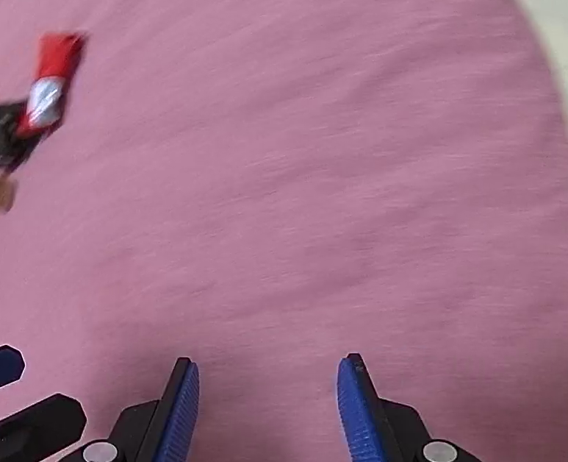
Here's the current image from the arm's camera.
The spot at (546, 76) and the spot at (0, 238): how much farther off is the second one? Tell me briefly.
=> Roughly 4.8 in.
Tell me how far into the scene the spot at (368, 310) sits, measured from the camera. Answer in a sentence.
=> It's roughly 8.9 in from the lens.
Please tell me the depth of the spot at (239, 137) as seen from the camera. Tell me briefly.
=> 11.0 in.
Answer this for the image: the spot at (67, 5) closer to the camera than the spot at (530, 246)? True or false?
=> False.
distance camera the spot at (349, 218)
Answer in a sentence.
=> I'd say 9.5 in.
